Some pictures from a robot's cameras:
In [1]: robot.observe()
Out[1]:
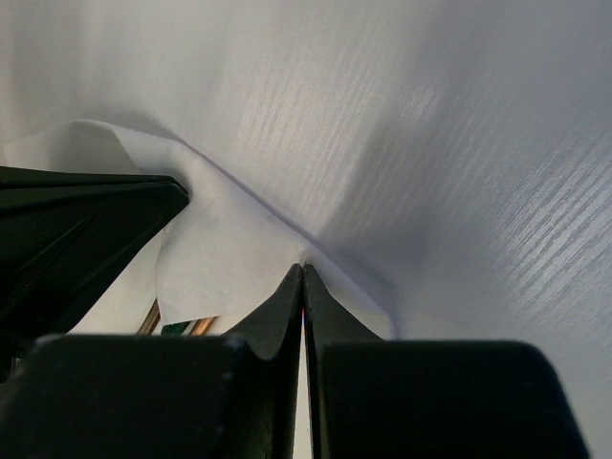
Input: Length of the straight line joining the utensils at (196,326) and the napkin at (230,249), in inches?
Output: roughly 1.8 in
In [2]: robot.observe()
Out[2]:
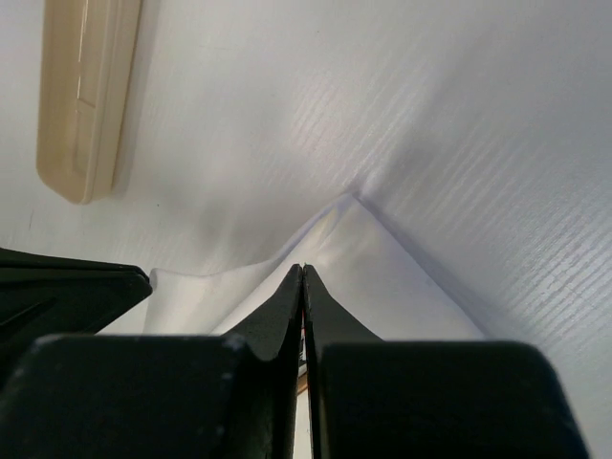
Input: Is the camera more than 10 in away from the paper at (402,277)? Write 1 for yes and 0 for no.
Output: 0
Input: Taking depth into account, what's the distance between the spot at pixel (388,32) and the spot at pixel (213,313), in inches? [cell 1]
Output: roughly 5.3 in
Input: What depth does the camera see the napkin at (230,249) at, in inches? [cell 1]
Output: roughly 6.4 in
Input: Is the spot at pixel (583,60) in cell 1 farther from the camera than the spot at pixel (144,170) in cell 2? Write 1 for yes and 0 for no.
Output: 0
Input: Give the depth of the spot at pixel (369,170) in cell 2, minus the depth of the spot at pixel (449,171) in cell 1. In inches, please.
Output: 1.8 in
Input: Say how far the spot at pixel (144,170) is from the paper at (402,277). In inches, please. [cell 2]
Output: roughly 6.4 in
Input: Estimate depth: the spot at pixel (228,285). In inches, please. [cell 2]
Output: roughly 8.6 in
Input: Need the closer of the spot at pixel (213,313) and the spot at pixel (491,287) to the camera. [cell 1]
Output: the spot at pixel (491,287)
